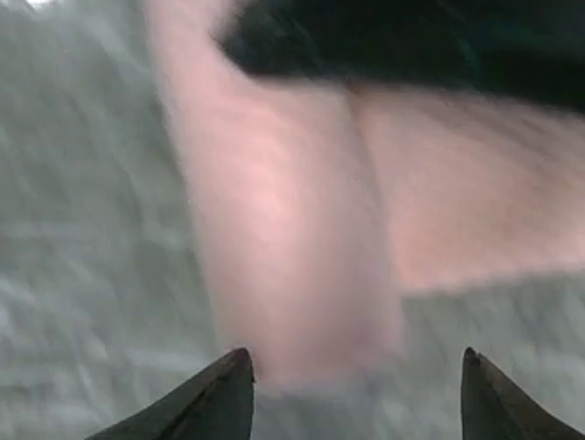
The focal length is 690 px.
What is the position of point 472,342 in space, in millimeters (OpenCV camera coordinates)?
(56, 38, 208)

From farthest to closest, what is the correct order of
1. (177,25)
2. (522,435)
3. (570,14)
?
(177,25) → (570,14) → (522,435)

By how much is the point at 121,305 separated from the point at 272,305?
54 millimetres

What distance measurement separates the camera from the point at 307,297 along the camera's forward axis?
16.0 cm

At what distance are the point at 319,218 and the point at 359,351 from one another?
34mm

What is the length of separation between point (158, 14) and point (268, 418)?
11.8 cm

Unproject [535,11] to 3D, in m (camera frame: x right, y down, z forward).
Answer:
(0.046, -0.039, 0.129)

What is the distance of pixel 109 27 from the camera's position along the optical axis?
17.7cm

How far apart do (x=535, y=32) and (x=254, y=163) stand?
0.065m

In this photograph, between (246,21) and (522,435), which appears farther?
(246,21)

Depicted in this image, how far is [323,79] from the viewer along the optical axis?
0.491ft

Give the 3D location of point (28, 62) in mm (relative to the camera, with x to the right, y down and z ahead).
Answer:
(-63, -37, 178)

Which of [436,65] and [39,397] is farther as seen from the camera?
[39,397]

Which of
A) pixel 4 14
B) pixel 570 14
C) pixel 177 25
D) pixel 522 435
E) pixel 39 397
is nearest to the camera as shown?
pixel 522 435

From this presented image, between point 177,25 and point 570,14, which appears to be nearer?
point 570,14

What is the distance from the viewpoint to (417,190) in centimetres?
18.7

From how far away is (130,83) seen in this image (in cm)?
18.1

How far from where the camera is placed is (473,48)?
137 mm

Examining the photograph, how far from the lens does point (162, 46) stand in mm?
158

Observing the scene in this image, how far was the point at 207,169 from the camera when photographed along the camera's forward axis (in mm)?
160

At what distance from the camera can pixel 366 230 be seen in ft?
0.543

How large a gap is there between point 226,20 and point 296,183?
0.120 ft
